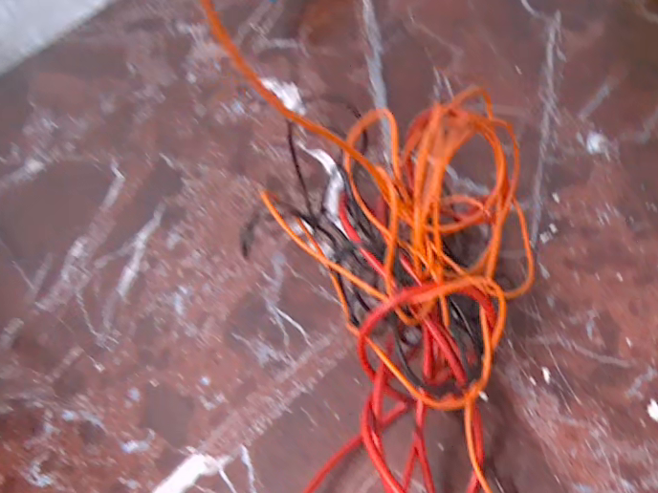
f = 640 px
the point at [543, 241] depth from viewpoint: 26.9 centimeters
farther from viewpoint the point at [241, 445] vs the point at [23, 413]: the point at [23, 413]
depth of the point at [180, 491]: 28.6 centimeters
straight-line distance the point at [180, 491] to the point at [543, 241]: 18.3 centimeters
